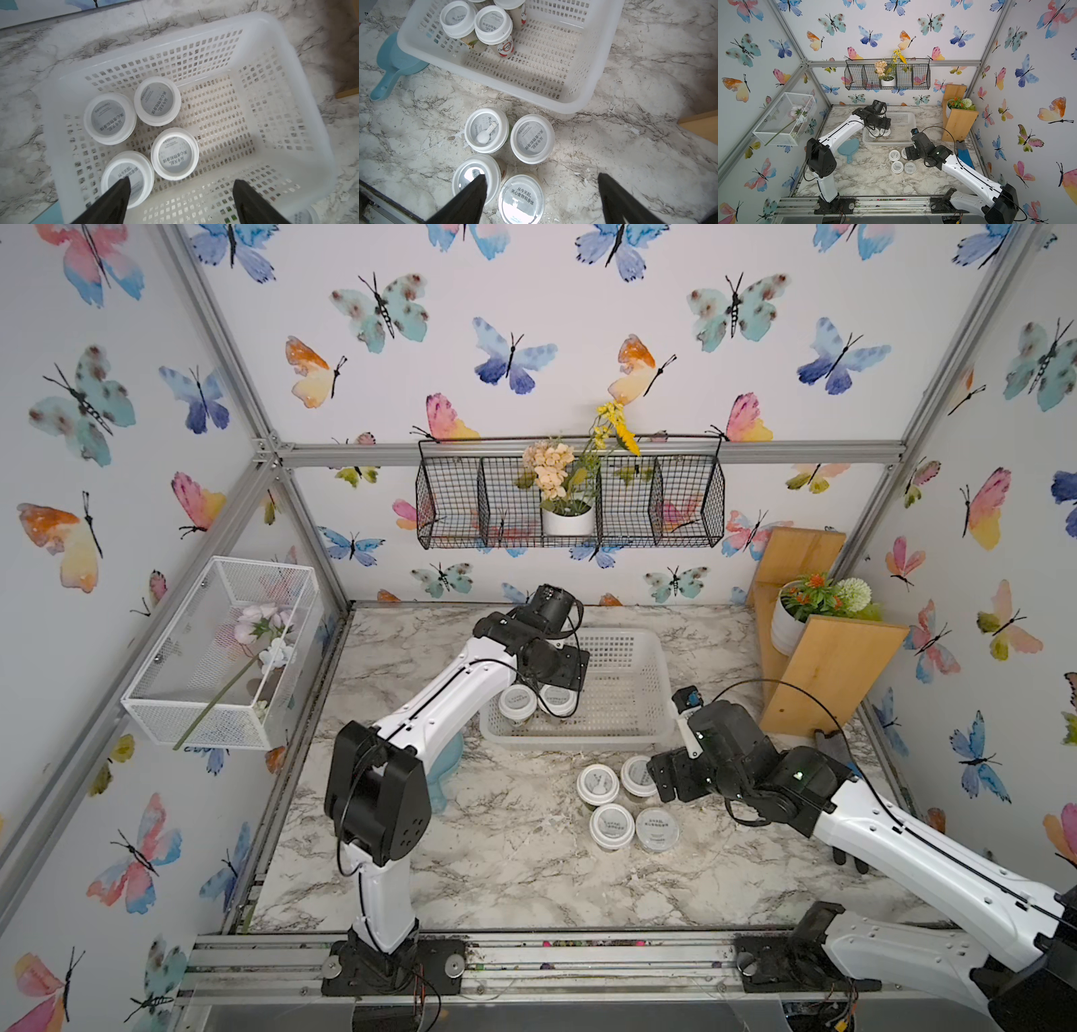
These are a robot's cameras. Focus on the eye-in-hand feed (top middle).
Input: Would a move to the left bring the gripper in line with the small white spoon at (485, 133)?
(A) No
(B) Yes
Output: (B) Yes
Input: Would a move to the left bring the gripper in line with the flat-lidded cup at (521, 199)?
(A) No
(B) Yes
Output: (B) Yes
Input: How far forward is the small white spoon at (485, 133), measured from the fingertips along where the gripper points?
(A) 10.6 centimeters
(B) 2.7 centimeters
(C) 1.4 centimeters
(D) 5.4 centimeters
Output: (A) 10.6 centimeters
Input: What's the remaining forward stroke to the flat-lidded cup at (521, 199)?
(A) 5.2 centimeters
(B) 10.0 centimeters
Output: (A) 5.2 centimeters
